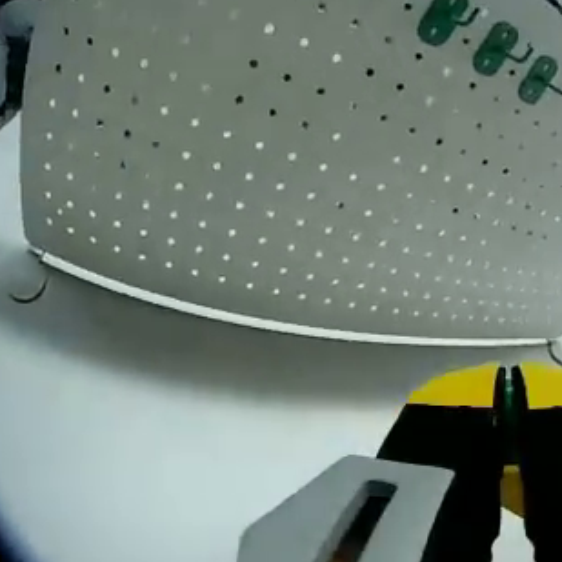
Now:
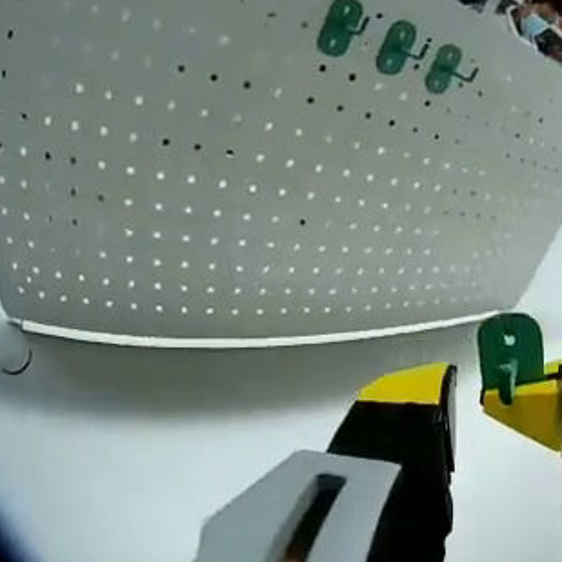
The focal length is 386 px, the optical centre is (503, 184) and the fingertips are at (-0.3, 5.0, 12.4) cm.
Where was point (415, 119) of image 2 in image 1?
[502, 125]
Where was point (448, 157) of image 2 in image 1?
[527, 170]
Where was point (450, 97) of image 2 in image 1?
[540, 109]
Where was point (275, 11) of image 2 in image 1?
out of view
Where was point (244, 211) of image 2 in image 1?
[309, 189]
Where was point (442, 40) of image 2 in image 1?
[541, 50]
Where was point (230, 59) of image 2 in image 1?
[323, 27]
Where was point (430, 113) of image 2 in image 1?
[517, 122]
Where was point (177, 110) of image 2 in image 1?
[257, 69]
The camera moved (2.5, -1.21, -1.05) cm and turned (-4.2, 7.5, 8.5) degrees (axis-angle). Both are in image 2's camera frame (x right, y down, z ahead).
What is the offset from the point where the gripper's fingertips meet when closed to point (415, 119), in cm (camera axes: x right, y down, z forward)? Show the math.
Same point in image 1: (502, 125)
Lens distortion: too large to triangulate
Depth by eye ≈ 32.7 cm
Right of the camera ≈ -7.7 cm
Down from the camera ≈ -5.7 cm
From the fingertips = (right, down, depth) - fingertips = (-7.7, -5.7, 32.7) - (-0.3, 5.0, 12.4) = (-7.4, -10.7, 20.3) cm
Between the fingers? no
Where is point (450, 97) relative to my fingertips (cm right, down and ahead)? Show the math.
Same point in image 1: (540, 109)
Lens distortion: too large to triangulate
Depth by eye ≈ 34.0 cm
Right of the camera ≈ -4.8 cm
Down from the camera ≈ -7.8 cm
From the fingertips = (right, down, depth) - fingertips = (-4.8, -7.8, 34.0) - (-0.3, 5.0, 12.4) = (-4.5, -12.8, 21.6) cm
Between the fingers? no
